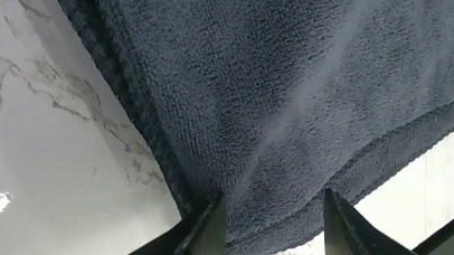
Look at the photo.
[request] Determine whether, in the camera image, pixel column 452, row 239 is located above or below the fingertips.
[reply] below
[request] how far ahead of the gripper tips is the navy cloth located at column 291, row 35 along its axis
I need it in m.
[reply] approx. 0.03 m
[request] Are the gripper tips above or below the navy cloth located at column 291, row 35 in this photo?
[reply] below
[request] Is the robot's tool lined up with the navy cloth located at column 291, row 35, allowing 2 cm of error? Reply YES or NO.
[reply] NO
